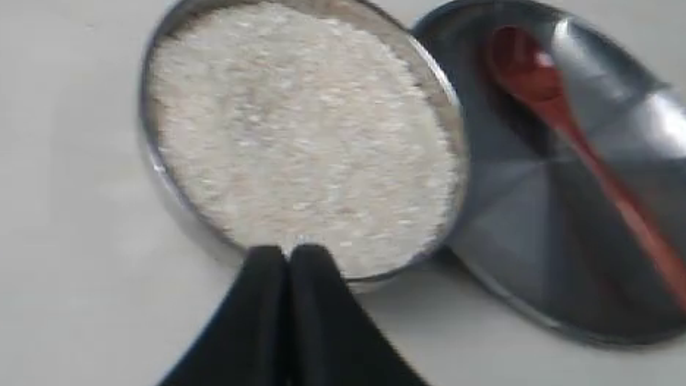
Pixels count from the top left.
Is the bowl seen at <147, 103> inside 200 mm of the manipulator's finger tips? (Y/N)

Y.

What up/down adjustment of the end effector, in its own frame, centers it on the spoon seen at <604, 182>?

104 mm down.

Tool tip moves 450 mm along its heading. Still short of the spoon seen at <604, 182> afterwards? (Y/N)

N.

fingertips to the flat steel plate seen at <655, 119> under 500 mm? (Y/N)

Y.

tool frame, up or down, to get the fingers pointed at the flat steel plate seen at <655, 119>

Down.

